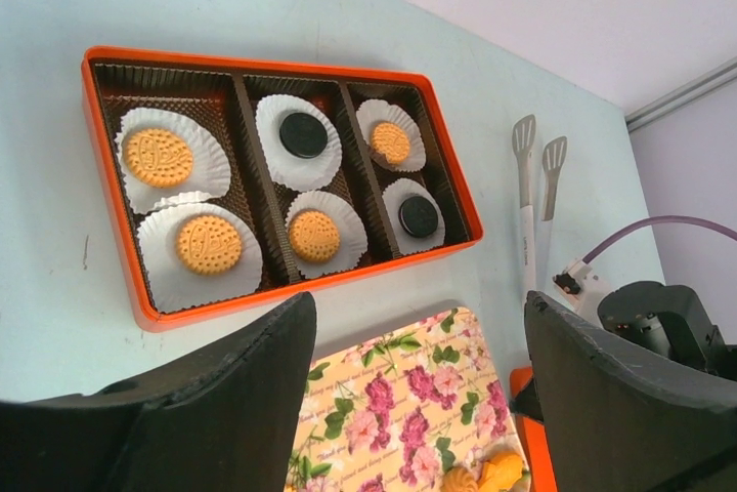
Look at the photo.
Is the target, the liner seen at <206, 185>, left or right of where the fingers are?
left
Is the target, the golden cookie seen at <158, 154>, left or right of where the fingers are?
left
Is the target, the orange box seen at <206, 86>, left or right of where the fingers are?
left
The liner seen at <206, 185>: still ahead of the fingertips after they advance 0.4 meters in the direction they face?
no
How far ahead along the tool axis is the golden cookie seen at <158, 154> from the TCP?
19.7 centimeters
